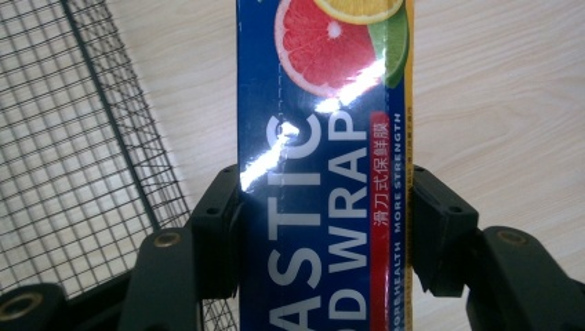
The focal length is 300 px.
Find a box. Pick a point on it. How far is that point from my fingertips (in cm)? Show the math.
Where the fingertips would meet: pixel (318, 185), depth ≈ 11.4 cm
Box: pixel (326, 54), depth ≈ 7.9 cm
Ahead = object depth - fingertip depth = 7.9 - 11.4 = -3.5 cm
Right of the fingertips ≈ -0.1 cm
Down from the fingertips ≈ -3.7 cm
Total distance = √(ahead² + right² + down²) = √((-3.5)² + (-0.1)² + (-3.7)²) = 5.1 cm
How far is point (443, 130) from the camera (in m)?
0.26
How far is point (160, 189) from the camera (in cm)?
24.3
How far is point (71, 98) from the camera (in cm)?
23.7
